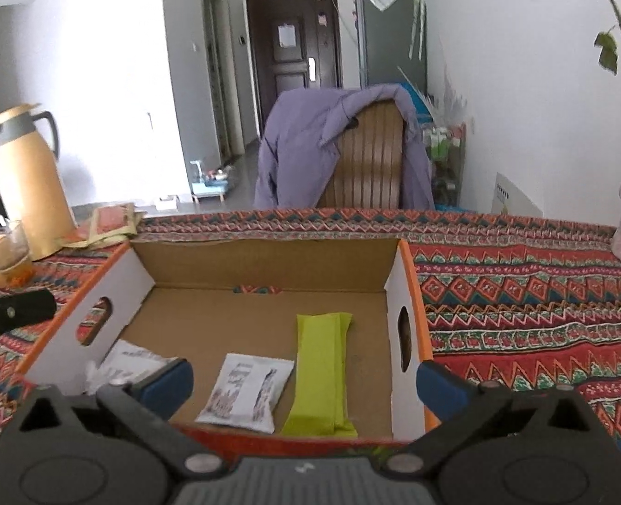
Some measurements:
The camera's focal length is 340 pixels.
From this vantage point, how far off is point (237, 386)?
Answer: 0.273 m.
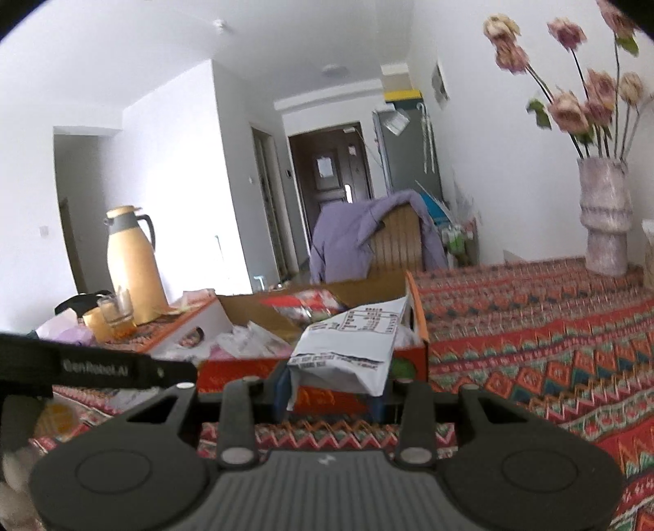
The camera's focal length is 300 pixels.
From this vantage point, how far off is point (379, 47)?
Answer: 2.456 m.
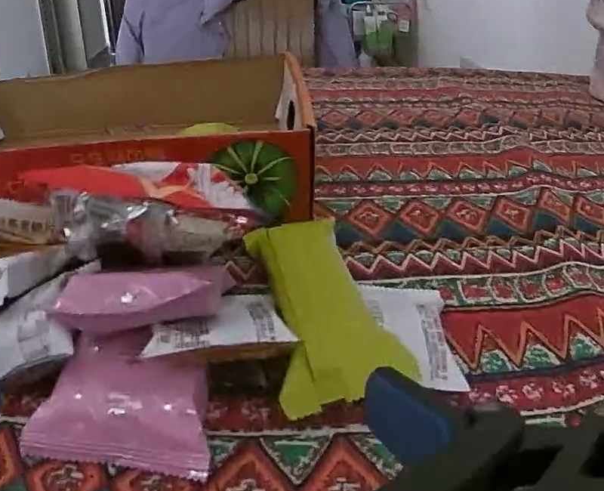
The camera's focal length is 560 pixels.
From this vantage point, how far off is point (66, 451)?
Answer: 0.197 m.
